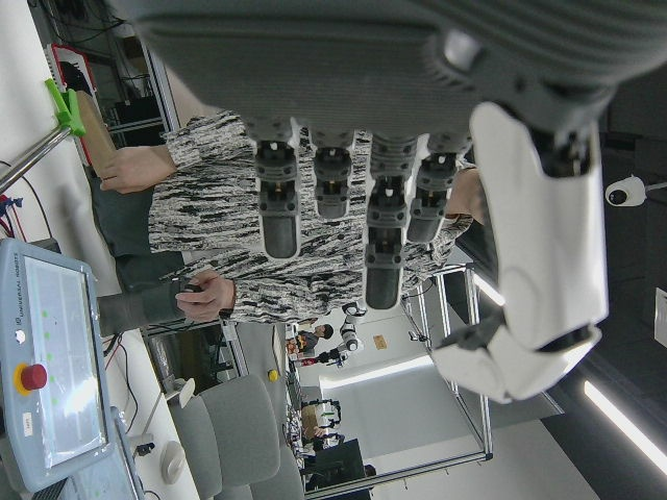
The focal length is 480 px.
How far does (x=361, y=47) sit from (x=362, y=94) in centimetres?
1.2

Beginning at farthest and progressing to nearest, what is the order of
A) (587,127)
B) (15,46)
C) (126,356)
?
(126,356), (15,46), (587,127)

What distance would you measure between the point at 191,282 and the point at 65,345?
29.9 cm

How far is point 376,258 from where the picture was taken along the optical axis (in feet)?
0.685

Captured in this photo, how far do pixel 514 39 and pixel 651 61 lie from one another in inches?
0.75

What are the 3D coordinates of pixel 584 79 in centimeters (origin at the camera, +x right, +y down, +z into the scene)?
(3.2, -2.2, 6.3)

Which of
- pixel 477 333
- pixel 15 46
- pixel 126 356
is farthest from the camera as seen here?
pixel 126 356

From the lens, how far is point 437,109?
88 millimetres

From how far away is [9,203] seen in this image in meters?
0.750

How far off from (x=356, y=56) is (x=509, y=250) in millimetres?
44

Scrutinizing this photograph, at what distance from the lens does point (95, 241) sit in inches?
42.85

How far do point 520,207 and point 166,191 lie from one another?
106.0 cm

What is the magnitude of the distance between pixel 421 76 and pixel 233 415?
218.6cm

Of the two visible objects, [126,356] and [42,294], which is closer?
[42,294]

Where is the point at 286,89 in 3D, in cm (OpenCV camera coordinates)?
(-0.9, -2.9, 8.8)

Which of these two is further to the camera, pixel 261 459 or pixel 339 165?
pixel 261 459

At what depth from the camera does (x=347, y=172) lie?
0.678 ft

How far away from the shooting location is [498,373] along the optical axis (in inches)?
4.53

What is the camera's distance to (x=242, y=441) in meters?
2.072

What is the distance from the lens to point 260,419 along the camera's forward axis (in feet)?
6.927

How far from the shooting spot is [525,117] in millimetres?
72

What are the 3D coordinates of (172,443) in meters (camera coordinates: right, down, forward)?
(-0.415, 0.498, 1.228)

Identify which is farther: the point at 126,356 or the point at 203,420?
the point at 203,420
